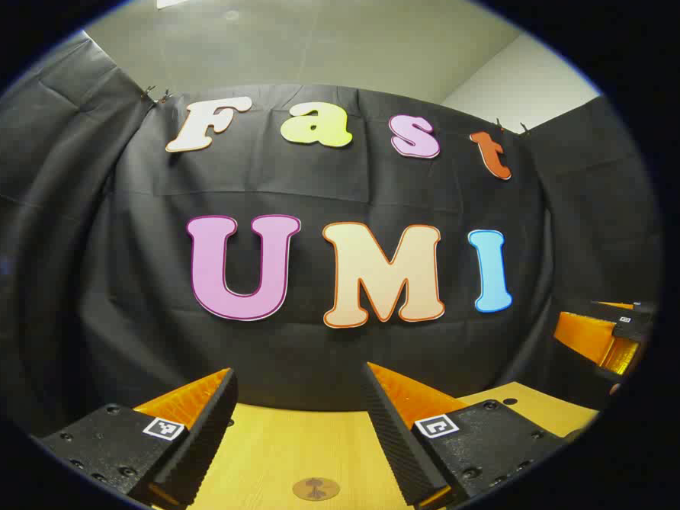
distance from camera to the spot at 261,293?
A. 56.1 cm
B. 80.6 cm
A.

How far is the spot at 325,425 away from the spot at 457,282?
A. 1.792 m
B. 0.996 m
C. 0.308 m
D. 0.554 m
D.

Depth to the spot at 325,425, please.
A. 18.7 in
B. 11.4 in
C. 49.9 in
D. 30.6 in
A.

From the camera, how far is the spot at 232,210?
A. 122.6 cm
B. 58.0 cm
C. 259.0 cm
B.

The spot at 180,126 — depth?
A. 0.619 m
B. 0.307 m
A.

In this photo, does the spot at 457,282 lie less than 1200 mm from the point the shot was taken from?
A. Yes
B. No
A.

